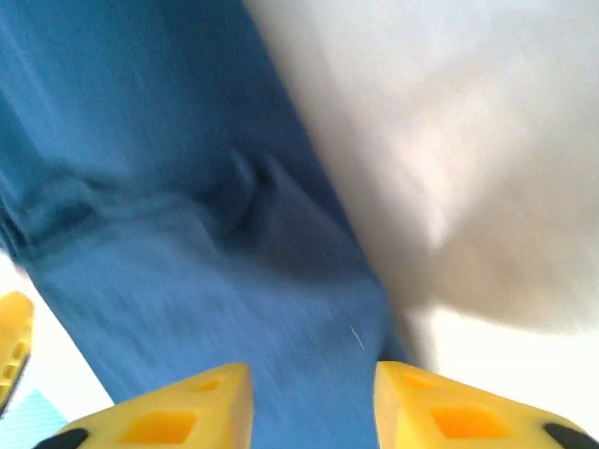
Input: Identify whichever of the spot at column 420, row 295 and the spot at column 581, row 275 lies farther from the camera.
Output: the spot at column 420, row 295
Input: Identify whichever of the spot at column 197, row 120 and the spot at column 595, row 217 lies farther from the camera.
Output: the spot at column 197, row 120
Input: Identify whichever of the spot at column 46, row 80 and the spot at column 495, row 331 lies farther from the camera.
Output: the spot at column 46, row 80
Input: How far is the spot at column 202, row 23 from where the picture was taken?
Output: 8.2 cm
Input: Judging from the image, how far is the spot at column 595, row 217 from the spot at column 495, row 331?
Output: 3.5 cm
